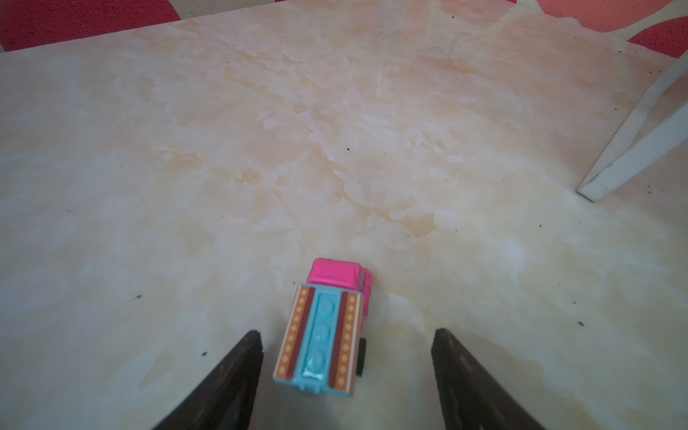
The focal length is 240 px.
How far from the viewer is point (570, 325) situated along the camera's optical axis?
115 millimetres

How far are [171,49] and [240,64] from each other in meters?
0.081

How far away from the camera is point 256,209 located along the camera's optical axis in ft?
0.478

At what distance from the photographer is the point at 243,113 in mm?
199

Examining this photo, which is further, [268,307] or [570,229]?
[570,229]

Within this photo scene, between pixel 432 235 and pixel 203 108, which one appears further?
pixel 203 108

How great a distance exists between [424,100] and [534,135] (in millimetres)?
94

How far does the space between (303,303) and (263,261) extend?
0.051 metres

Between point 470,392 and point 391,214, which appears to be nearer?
point 470,392

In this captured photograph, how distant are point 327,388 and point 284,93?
21.2cm

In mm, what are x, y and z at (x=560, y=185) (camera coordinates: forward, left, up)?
(167, -148, 12)

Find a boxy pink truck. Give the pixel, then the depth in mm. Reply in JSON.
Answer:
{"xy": [319, 346], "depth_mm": 77}

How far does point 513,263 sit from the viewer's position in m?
0.133

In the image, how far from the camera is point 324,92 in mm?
221

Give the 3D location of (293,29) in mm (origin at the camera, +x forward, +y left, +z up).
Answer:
(297, 66, 202)

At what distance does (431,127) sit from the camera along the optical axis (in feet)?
0.652

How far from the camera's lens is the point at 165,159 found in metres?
0.165

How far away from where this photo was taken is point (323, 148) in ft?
0.587
